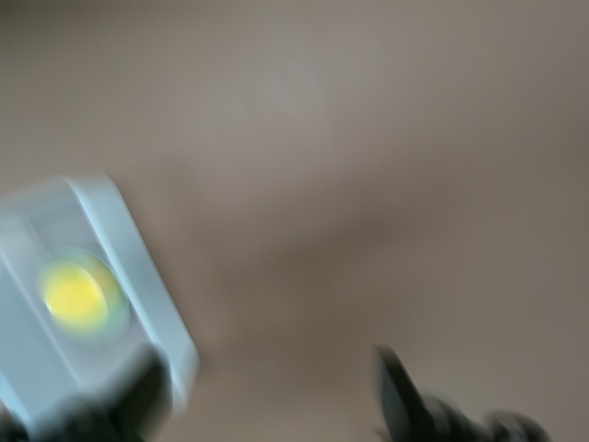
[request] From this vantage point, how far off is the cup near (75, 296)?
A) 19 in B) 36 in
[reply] A
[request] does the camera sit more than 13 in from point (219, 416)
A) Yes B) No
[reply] A
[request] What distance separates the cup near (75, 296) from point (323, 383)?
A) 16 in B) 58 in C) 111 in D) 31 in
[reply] A
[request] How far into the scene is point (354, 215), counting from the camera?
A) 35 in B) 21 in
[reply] B
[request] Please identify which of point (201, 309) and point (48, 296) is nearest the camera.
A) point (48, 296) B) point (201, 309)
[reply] A
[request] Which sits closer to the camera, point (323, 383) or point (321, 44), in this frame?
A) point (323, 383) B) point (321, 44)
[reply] B
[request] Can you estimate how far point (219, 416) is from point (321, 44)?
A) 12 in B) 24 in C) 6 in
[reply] B
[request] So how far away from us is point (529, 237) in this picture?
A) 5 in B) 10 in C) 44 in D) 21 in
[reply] D
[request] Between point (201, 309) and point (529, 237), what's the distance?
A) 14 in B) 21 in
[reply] B
